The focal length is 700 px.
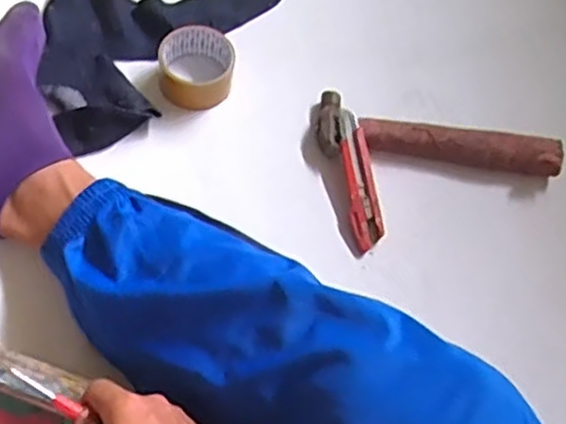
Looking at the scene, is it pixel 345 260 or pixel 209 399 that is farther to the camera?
pixel 345 260

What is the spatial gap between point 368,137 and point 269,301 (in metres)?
0.272

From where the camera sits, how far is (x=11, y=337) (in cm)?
60.9

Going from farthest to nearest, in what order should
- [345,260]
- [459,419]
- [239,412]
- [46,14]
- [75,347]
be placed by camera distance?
[46,14] > [345,260] > [75,347] > [239,412] > [459,419]

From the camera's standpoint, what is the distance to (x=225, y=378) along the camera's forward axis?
533 millimetres

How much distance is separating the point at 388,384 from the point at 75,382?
10.21 inches

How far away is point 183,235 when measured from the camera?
0.585 m

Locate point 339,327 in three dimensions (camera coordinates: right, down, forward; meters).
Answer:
(0.040, 0.082, 0.511)

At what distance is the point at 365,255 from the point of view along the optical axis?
71.2cm

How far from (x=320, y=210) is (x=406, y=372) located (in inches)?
10.65

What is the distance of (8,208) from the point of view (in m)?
0.628

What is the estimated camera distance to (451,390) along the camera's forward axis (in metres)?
0.475

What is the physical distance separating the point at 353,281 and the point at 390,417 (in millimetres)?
242

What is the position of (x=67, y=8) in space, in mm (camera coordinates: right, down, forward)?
(-251, -238, 786)

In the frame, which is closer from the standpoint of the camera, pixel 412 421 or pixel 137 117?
pixel 412 421

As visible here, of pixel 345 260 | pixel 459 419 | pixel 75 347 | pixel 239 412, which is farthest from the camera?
pixel 345 260

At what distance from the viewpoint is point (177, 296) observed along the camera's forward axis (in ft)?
1.805

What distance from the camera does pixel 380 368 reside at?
48.8cm

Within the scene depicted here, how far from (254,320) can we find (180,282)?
7.2 centimetres

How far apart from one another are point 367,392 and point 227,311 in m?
0.121

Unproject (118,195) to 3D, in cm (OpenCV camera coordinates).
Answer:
(-14.8, -1.4, 62.0)

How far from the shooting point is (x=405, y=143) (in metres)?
0.740
